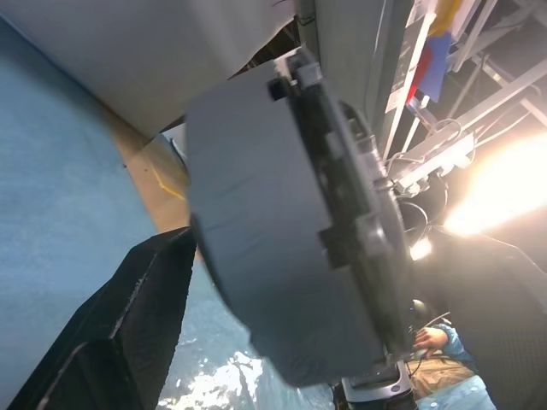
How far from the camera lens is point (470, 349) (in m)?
0.076

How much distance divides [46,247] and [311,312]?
0.241 metres

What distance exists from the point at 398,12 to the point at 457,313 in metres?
0.414

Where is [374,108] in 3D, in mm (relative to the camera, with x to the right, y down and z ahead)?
(181, -178, 590)

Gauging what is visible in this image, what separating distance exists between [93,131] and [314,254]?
1.669ft

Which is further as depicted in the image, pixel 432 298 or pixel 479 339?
pixel 432 298

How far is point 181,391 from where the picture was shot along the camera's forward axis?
27.1cm

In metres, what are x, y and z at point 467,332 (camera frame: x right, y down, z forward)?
(0.046, 0.030, 0.078)

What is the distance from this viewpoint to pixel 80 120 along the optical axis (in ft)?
1.519

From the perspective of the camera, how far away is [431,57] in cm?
56.9

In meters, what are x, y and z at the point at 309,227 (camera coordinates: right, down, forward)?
(0.007, 0.004, 0.065)

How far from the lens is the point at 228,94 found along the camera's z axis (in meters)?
0.085

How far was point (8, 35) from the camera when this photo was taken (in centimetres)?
43.4

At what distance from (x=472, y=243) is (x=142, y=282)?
77 millimetres

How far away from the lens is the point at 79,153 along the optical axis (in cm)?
39.1

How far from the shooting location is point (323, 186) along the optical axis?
66 millimetres

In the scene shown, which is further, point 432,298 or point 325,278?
point 432,298

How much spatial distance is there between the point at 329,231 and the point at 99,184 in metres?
0.384

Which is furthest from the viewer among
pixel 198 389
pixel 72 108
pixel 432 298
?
pixel 72 108

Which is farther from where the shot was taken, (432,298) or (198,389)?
(198,389)

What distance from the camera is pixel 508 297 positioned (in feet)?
0.224

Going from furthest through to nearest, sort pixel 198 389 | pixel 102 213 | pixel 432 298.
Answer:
pixel 102 213 > pixel 198 389 > pixel 432 298

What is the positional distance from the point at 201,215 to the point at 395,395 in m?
0.305
